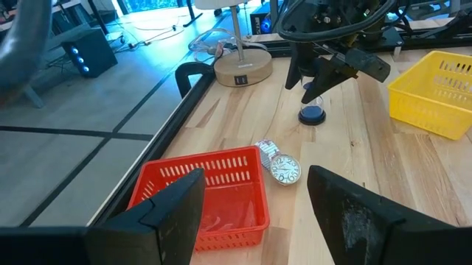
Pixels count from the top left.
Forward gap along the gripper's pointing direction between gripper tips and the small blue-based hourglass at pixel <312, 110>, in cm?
29.9 centimetres.
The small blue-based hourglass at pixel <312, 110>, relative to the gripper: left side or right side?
Right.
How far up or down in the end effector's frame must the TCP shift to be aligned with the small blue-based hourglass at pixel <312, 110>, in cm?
Down by 4.5 centimetres.
